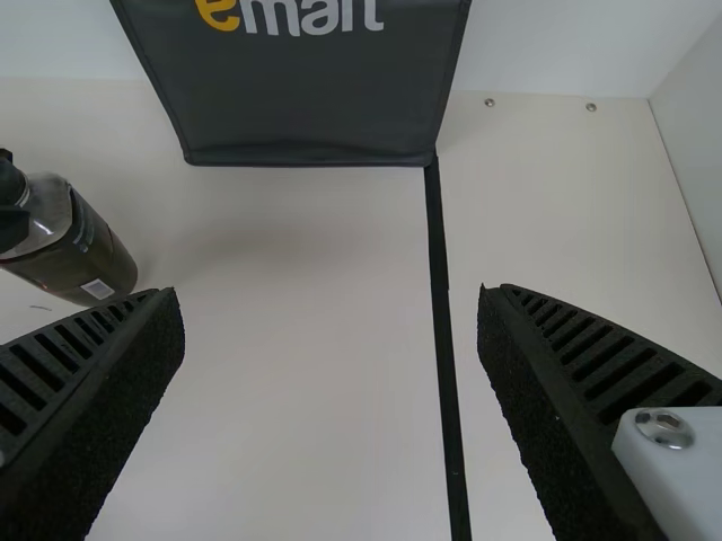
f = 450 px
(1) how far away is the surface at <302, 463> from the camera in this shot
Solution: Approx. 0.390 metres
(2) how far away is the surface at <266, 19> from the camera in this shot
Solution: Approx. 0.352 metres
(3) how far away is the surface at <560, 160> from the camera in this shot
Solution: Approx. 0.554 metres
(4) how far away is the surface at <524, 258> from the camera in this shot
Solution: Approx. 0.490 metres
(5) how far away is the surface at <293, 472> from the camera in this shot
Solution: Approx. 0.387 metres
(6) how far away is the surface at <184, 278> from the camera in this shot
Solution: Approx. 0.461 metres
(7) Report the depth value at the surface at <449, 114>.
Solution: Approx. 0.578 metres
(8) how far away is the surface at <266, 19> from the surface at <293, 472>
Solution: Approx. 0.380 metres
